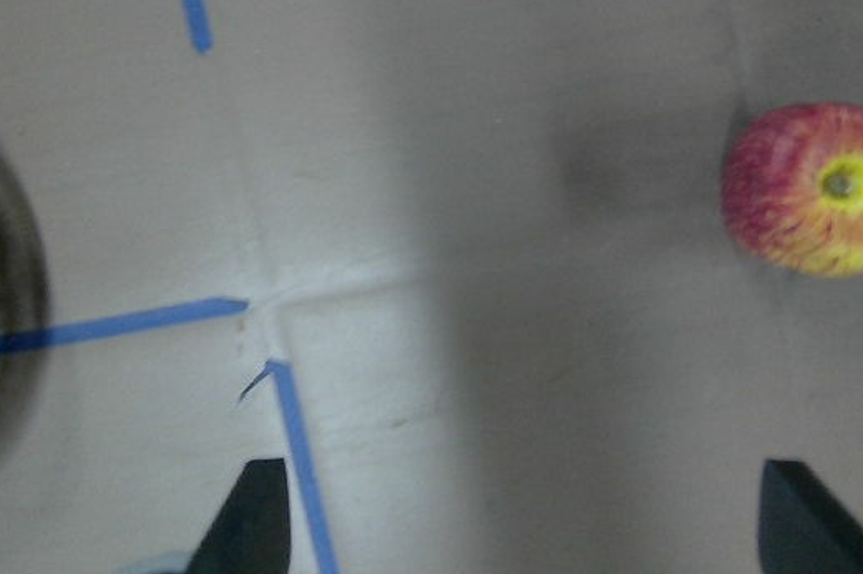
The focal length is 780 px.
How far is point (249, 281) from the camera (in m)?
0.371
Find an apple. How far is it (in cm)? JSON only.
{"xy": [817, 186], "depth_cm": 29.0}
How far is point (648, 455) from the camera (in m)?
0.370
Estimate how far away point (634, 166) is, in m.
0.352
